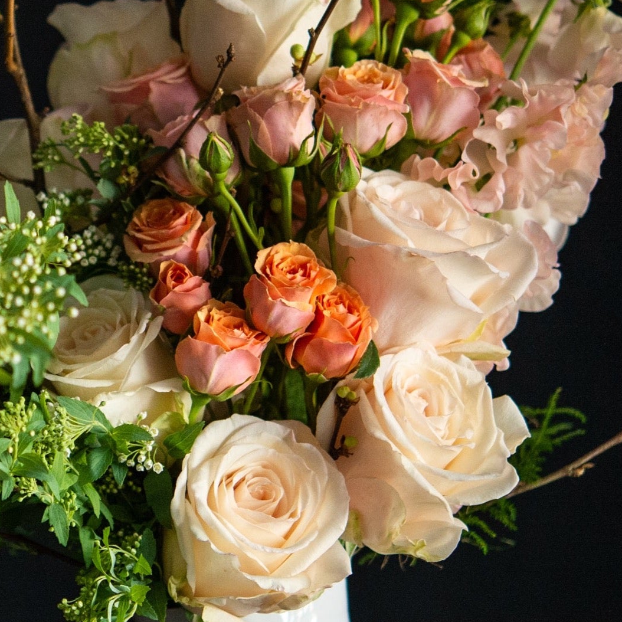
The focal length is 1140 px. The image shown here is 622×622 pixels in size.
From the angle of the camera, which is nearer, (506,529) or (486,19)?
(486,19)

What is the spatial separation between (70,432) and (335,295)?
17 centimetres

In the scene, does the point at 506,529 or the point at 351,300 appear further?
the point at 506,529

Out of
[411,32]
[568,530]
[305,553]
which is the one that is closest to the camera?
[305,553]

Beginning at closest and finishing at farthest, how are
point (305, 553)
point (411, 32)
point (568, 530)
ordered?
point (305, 553), point (411, 32), point (568, 530)

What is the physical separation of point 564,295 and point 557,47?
1.59ft

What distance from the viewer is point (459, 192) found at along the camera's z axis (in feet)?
2.37

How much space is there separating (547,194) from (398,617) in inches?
27.0

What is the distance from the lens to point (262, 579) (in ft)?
2.12

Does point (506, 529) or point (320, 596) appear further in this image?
point (506, 529)

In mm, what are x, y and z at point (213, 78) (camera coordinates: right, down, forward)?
(-61, -147, 715)

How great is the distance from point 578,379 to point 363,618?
36cm

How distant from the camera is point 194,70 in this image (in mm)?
725

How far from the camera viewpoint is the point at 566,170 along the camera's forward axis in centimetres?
77

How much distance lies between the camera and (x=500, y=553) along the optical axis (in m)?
1.29

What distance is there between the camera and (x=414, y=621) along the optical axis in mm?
1316

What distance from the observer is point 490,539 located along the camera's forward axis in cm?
127

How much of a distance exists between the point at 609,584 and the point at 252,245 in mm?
747

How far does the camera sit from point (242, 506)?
655 mm

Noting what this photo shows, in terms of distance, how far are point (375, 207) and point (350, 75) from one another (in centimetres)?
9

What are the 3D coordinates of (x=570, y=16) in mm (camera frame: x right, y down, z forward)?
(185, -211, 821)

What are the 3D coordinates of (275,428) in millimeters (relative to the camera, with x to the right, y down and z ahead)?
(-21, 70, 679)

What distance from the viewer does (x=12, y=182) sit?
0.78 meters
